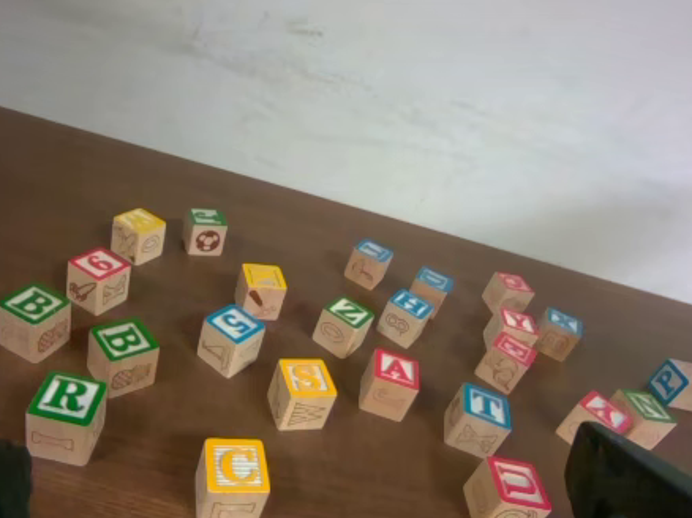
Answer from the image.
Prompt: How much higher or lower than the tool line is the yellow-faced cube located at <231, 476>, as seen by the wrist camera?
Response: Go 11.4cm down.

Prompt: What distance along the pointing axis separates the jaws from the yellow-faced cube located at <231, 476>?
Response: Something like 10.4cm.

Prompt: Determine whether the yellow-faced cube located at <231, 476> is positioned to the right of the gripper in the frame. Answer yes or no.
Response: No.

